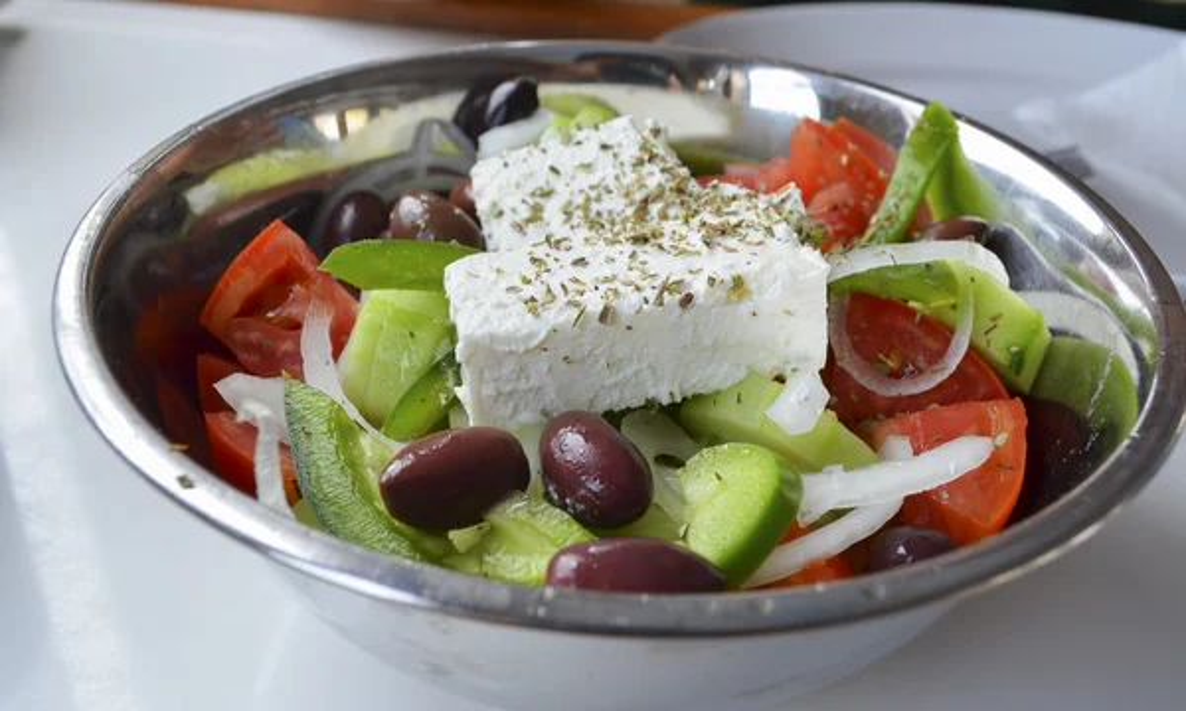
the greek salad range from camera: 29.5 centimeters
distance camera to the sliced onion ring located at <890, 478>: 28.4 centimeters
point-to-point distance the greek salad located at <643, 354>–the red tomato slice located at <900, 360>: 5.4 centimeters
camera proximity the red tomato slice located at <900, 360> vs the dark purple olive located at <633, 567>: The dark purple olive
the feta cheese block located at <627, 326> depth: 29.0 centimeters
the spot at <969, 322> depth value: 31.4 centimeters
